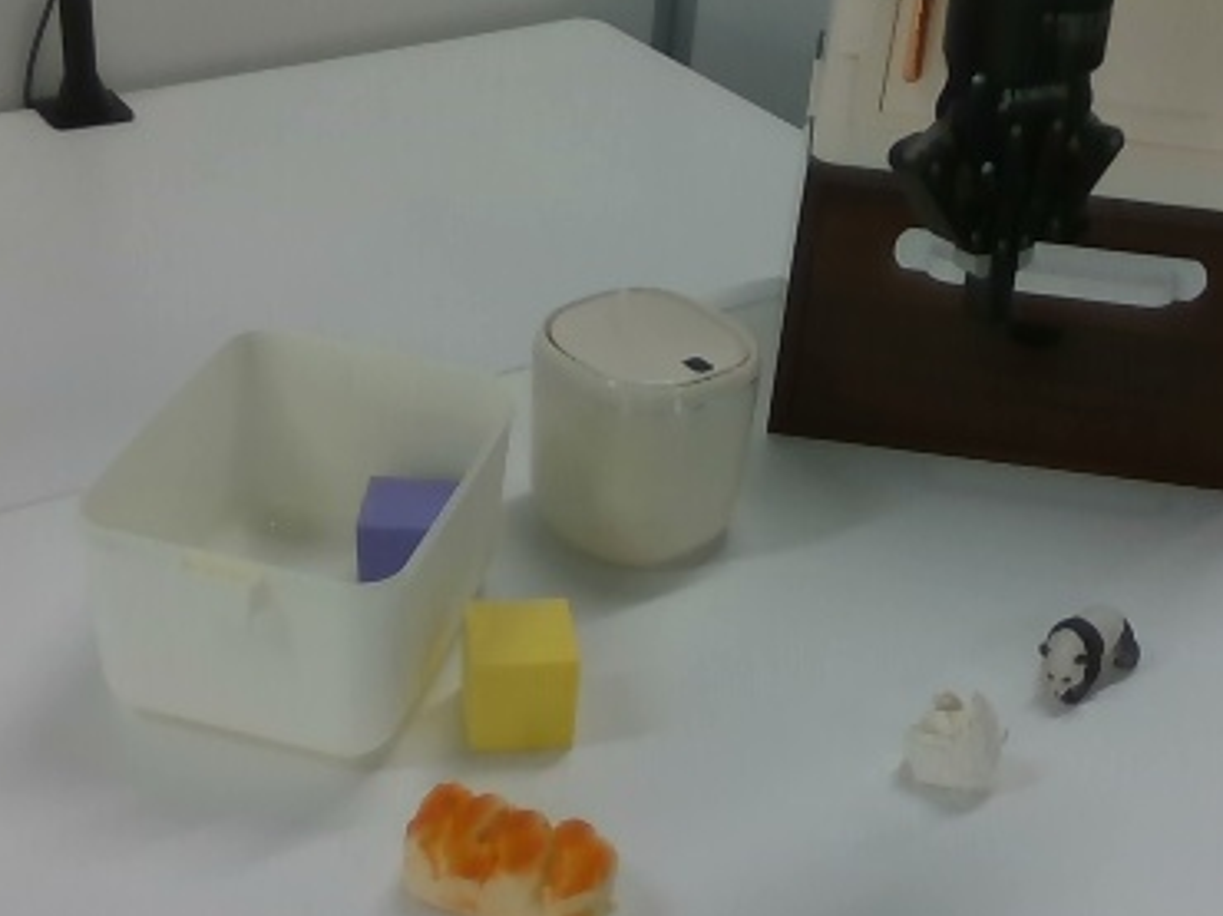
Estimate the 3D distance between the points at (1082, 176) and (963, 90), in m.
0.09
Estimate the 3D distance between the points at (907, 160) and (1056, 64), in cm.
7.9
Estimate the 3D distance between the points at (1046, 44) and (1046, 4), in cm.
1.8
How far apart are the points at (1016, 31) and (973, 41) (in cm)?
2.2
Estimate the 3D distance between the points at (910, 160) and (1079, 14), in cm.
9.8
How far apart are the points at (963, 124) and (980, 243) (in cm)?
6.5
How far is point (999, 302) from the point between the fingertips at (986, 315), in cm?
1.4
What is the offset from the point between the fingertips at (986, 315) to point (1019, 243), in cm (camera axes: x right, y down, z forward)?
1.1, -3.3, -2.6
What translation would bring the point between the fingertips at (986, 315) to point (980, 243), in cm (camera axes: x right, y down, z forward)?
-0.9, -3.2, -3.2
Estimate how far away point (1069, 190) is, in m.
0.98
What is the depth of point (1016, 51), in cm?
90.5
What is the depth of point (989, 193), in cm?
95.5
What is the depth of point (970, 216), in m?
0.95
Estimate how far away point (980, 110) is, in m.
0.93
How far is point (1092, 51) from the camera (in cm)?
91.4
